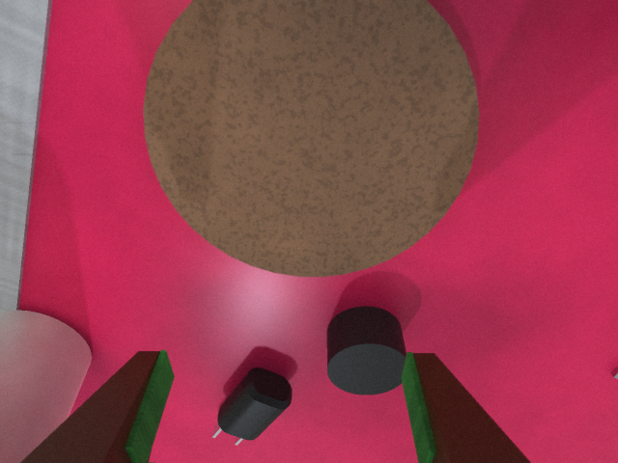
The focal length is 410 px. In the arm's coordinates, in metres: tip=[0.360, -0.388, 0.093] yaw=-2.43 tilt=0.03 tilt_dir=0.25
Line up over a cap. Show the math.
Cap: pixel (365, 351)
Where the gripper would land: (295, 272)
Offset right in the picture ≈ 0.027 m
Offset up in the picture ≈ -0.021 m
Picture right, in the arm's axes = (cos(yaw), sin(yaw)) = (cos(-2.43), sin(-2.43)) = (-0.757, -0.653)
Picture up, in the arm's axes = (-sin(yaw), cos(yaw)) = (0.653, -0.757)
Move = offset right · picture right + offset up · picture up = 0.027 · (-0.757, -0.653) + (-0.021) · (0.653, -0.757) = (-0.034, -0.002) m
New position = tip + move = (0.360, -0.388) + (-0.034, -0.002) = (0.326, -0.390) m
Distance to move = √((-0.034)² + (-0.002)²) = 0.034 m
Lined up already (within 0.02 m)? 0.034 ≥ 0.02, so no
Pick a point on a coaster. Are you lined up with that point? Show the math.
Coaster: pixel (311, 128)
Where the gripper would land: (295, 272)
Offset right in the picture ≈ 0.006 m
Offset up in the picture ≈ 0.061 m
Picture right, in the arm's axes = (cos(yaw), sin(yaw)) = (cos(-2.43), sin(-2.43)) = (-0.757, -0.653)
Picture up, in the arm's axes = (-sin(yaw), cos(yaw)) = (0.653, -0.757)
Move = offset right · picture right + offset up · picture up = 0.006 · (-0.757, -0.653) + 0.061 · (0.653, -0.757) = (0.035, -0.050) m
New position = tip + move = (0.360, -0.388) + (0.035, -0.050) = (0.395, -0.438) m
Distance to move = √(0.035² + (-0.050)²) = 0.061 m
Lined up (within 0.02 m)? 0.061 ≥ 0.02, so no
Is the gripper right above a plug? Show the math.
Plug: pixel (253, 405)
Where the gripper would land: (295, 272)
Offset right in the picture ≈ -0.019 m
Offset up in the picture ≈ -0.063 m
Picture right, in the arm's axes = (cos(yaw), sin(yaw)) = (cos(-2.43), sin(-2.43)) = (-0.757, -0.653)
Picture up, in the arm's axes = (-sin(yaw), cos(yaw)) = (0.653, -0.757)
Move = offset right · picture right + offset up · picture up = -0.019 · (-0.757, -0.653) + (-0.063) · (0.653, -0.757) = (-0.027, 0.060) m
New position = tip + move = (0.360, -0.388) + (-0.027, 0.060) = (0.333, -0.328) m
Distance to move = √((-0.027)² + 0.060²) = 0.066 m
Lined up (within 0.02 m)? 0.066 ≥ 0.02, so no
